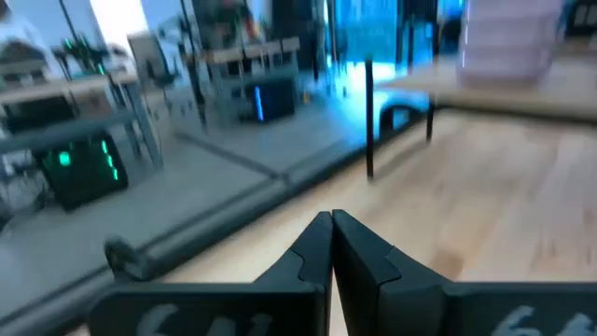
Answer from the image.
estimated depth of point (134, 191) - 223cm.
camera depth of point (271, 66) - 360cm.
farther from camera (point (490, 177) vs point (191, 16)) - Point (191, 16).
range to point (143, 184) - 233cm.
